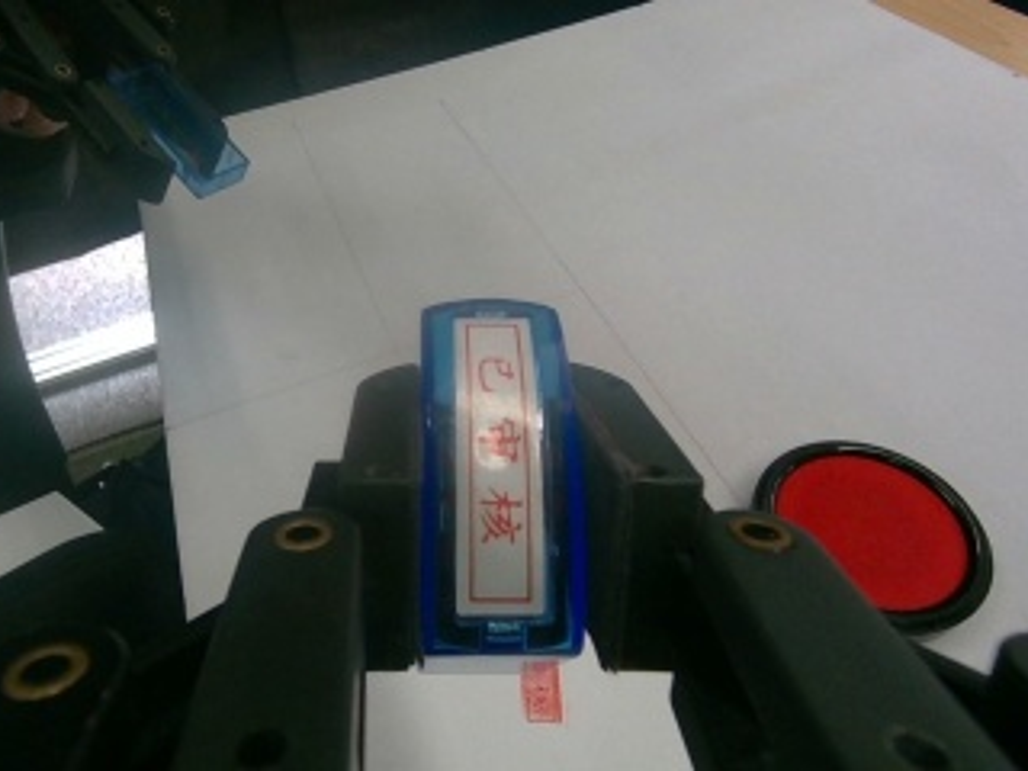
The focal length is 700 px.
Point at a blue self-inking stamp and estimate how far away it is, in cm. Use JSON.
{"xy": [499, 425], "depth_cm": 9.1}
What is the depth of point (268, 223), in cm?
39.0
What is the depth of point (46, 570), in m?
0.292
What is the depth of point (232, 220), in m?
0.397
